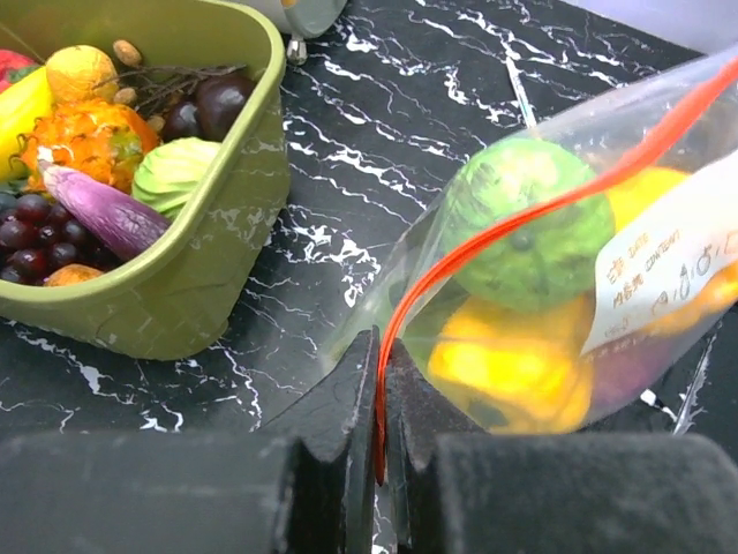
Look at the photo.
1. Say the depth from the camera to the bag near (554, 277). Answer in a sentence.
I'd say 189 millimeters.
